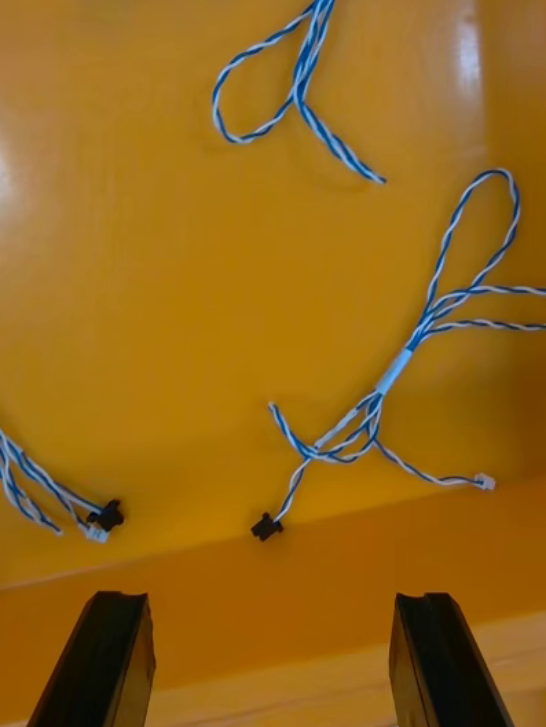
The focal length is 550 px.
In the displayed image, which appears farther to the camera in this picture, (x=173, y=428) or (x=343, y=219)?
(x=173, y=428)

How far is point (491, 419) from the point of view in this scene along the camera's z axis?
0.719 ft

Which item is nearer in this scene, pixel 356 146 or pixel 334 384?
pixel 356 146

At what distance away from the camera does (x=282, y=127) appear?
7.14 inches

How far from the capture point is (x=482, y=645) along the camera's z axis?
0.572 ft

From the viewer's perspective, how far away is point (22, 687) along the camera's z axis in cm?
18.9

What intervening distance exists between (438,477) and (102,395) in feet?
0.456

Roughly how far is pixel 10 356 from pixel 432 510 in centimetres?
17.7

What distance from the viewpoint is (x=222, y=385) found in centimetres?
20.9

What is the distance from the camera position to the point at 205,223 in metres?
0.190

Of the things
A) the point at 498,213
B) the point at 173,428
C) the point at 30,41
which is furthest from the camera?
the point at 173,428

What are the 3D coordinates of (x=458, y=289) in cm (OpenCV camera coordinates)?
(6.9, -2.8, 20.2)

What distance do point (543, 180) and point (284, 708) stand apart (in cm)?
20.1

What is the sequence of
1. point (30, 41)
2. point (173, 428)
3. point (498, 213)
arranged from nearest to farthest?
point (30, 41) < point (498, 213) < point (173, 428)

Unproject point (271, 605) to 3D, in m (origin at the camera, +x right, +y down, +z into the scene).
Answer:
(0.000, 0.087, 0.197)

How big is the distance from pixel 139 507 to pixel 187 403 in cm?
5.1

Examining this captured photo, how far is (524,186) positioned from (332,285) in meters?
0.077

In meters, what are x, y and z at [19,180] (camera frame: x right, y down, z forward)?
(-0.087, -0.063, 0.183)

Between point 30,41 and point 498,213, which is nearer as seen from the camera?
point 30,41

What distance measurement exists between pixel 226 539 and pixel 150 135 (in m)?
0.161

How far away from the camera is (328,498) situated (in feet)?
0.744

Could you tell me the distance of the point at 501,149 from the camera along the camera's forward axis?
18.7cm

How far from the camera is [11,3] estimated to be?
167 millimetres
